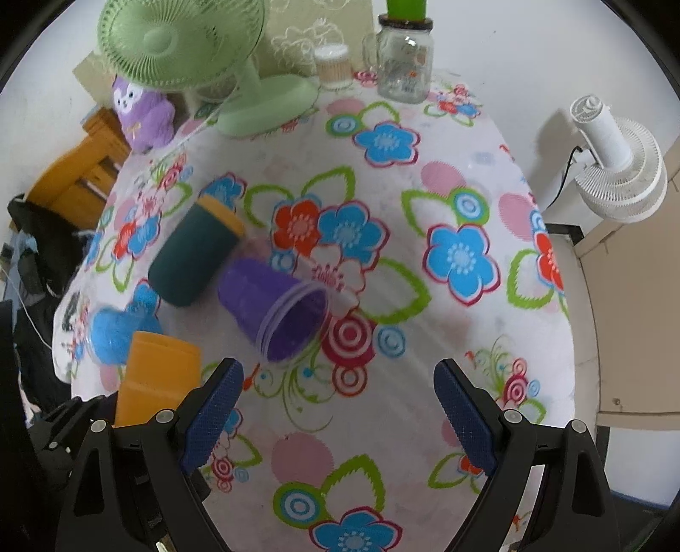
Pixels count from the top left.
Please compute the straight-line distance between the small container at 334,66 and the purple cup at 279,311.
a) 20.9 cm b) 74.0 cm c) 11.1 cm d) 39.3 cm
d
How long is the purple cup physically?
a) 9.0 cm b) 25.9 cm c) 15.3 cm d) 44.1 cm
a
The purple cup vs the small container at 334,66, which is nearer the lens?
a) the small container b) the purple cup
b
